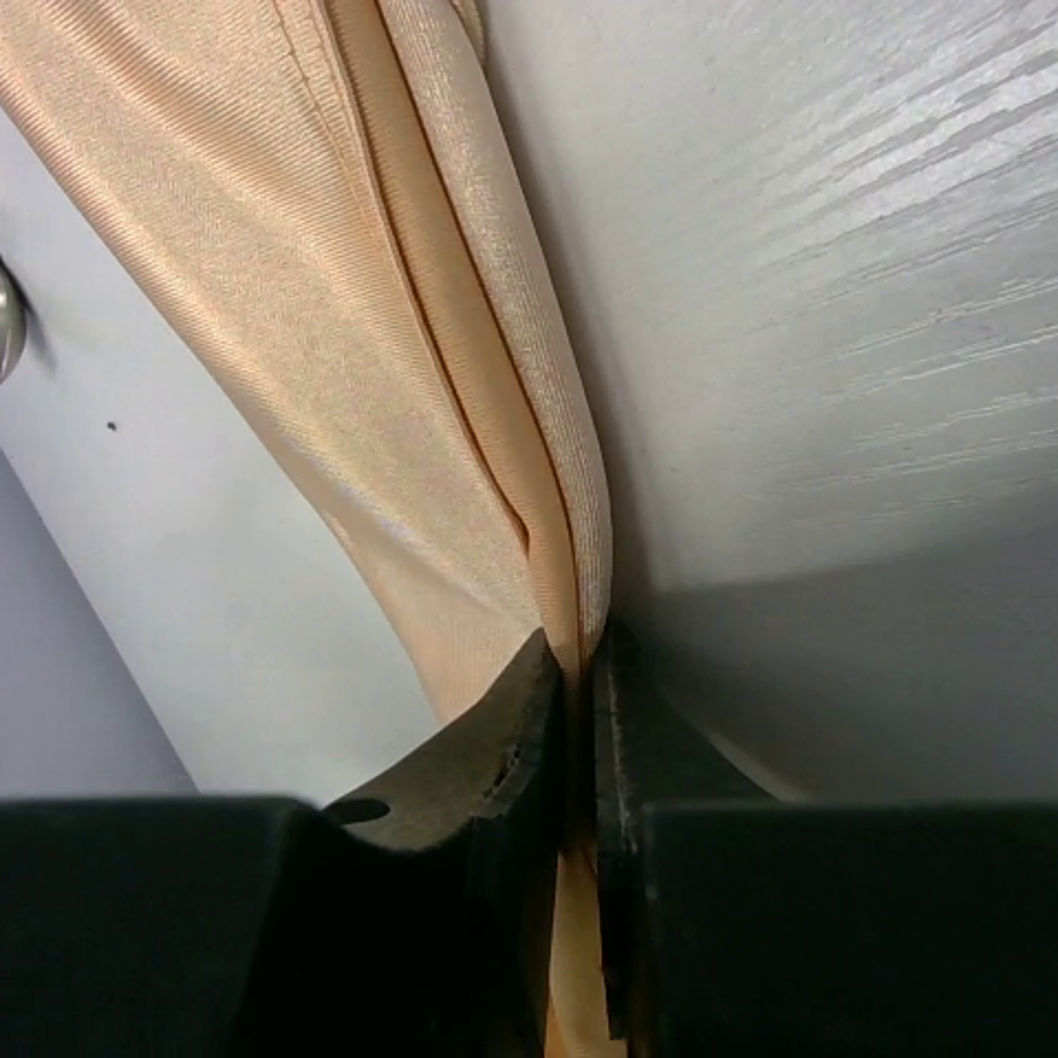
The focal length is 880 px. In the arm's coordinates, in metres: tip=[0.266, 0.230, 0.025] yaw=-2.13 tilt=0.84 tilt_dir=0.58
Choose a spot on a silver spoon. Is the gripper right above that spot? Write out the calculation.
Silver spoon: pixel (1, 325)
Going straight down, the gripper lands at: (605, 634)
Offset right in the image ≈ -0.341 m
Offset up in the image ≈ -0.017 m (as if seen from straight overhead; perspective puts the point's pixel above the landing spot)
Image right, in the arm's axes = (cos(yaw), sin(yaw)) = (cos(-2.13), sin(-2.13)) = (-0.531, -0.848)
Image up, in the arm's axes = (-sin(yaw), cos(yaw)) = (0.848, -0.531)
Move = offset right · image right + offset up · image up = -0.341 · (-0.531, -0.848) + (-0.017) · (0.848, -0.531) = (0.167, 0.298) m
Target = tip + move = (0.266, 0.230) + (0.167, 0.298) = (0.433, 0.528) m
Distance to move = √(0.167² + 0.298²) = 0.342 m
Lined up (within 0.02 m)? 0.342 ≥ 0.02, so no
